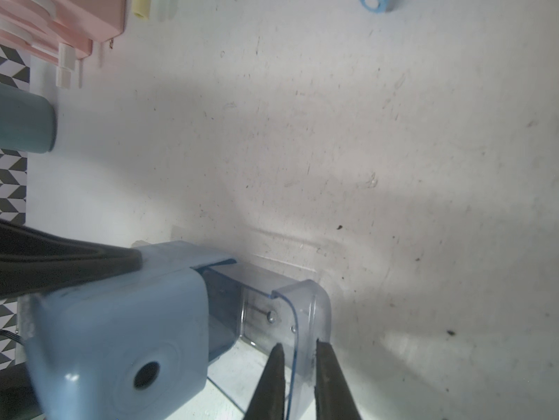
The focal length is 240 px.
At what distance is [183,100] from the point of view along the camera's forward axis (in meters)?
0.17

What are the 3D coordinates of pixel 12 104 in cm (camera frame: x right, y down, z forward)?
(-33.4, -12.3, 29.6)

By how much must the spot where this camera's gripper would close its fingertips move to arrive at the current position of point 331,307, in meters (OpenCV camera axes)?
(0.018, -0.012, 0.013)

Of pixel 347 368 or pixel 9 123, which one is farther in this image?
pixel 9 123

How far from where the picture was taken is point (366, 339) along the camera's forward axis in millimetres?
98

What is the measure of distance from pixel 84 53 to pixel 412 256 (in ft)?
1.14

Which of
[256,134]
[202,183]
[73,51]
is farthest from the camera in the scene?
[73,51]

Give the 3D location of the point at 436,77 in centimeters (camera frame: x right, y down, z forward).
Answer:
(5.6, -4.4, 8.4)

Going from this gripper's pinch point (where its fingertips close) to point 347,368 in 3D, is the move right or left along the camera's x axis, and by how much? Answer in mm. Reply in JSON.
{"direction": "right", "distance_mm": 25}

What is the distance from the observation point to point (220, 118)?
14.5 centimetres

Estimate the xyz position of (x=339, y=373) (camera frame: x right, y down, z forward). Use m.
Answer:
(0.019, 0.048, 0.073)

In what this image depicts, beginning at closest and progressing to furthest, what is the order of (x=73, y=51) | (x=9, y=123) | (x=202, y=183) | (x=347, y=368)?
(x=347, y=368) < (x=202, y=183) < (x=73, y=51) < (x=9, y=123)

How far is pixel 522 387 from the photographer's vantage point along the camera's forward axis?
0.07 m

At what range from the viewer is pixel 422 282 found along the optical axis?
0.09 metres

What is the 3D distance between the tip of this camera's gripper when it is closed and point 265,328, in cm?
3.6

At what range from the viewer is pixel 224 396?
14.4cm

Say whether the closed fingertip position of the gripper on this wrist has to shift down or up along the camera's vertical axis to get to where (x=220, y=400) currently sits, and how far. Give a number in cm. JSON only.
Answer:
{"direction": "down", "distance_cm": 6.0}

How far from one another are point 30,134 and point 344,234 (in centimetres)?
42.4

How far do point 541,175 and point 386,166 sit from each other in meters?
0.04

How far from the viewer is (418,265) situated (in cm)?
8.8

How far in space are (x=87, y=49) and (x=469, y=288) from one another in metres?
0.36

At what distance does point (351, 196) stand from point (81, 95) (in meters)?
0.33

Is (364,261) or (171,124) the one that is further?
(171,124)

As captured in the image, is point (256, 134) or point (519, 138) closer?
point (519, 138)

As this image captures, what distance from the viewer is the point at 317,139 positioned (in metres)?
0.11

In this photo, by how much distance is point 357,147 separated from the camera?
9.9 centimetres

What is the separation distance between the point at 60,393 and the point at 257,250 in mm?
86
